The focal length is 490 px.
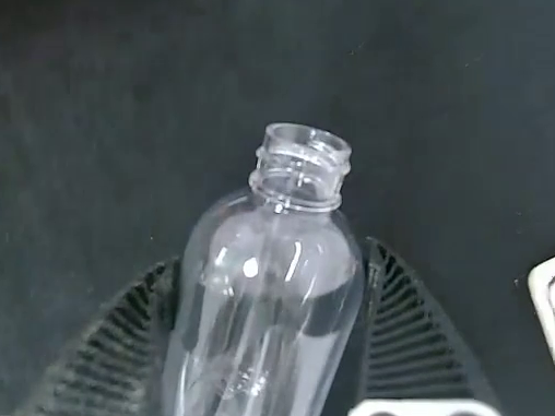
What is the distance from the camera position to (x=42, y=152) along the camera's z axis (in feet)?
0.534

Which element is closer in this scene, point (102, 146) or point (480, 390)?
point (480, 390)

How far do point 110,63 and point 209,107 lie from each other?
0.036 meters

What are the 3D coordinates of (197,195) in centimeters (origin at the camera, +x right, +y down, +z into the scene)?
(-2.8, -0.4, 17.4)

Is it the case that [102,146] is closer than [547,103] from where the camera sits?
Yes

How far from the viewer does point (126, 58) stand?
0.171 meters

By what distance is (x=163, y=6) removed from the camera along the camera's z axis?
0.175 metres

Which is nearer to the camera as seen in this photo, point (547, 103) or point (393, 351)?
point (393, 351)

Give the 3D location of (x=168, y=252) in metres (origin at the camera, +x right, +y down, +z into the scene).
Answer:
(-0.038, 0.015, 0.171)

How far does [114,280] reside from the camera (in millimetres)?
166

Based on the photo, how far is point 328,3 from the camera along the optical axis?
0.190m

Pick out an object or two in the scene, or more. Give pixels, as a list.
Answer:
- bare bottle (262,307)

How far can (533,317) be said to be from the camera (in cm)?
20.3

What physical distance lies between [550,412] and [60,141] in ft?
0.697

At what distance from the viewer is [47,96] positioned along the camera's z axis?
164 millimetres

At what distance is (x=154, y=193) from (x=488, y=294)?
0.135 m

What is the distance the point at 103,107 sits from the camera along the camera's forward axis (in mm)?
168

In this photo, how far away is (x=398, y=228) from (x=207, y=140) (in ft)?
0.262
